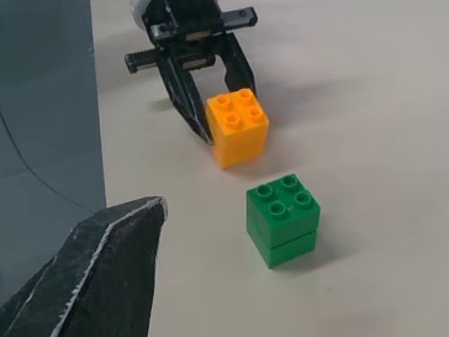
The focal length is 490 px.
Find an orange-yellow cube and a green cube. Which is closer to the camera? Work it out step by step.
Orange-yellow cube: pixel (236, 116), depth ≈ 30.1 cm
Green cube: pixel (283, 212), depth ≈ 25.3 cm
Comparison: 25.3 < 30.1
Closer to the camera: green cube
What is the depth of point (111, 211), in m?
0.086
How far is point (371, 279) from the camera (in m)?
0.275
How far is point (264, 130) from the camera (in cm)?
31.0
